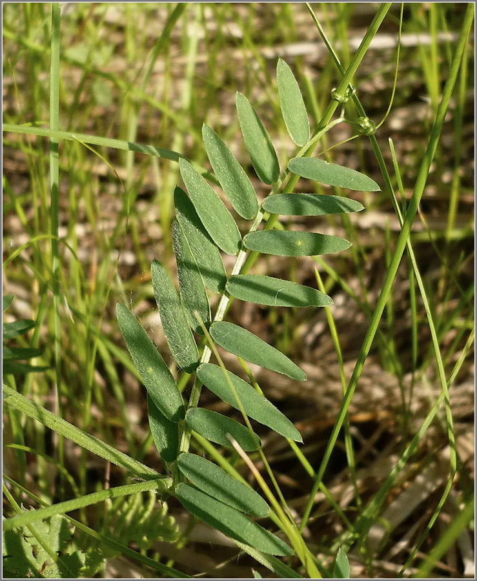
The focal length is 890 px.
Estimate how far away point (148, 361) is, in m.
0.155
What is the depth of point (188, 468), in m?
0.151
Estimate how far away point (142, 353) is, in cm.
15.5
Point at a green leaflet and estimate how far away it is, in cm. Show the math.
Pixel: (229, 520)
Opposite edges: (175, 490), (292, 554)
Size in the image = sqrt((292 - 175)^2 + (554 - 490)^2) = 133 px
Real size: about 2.2 cm
Distance = focal length * real size / size in the image = 890 * 2.2 / 133 = 14.7 cm
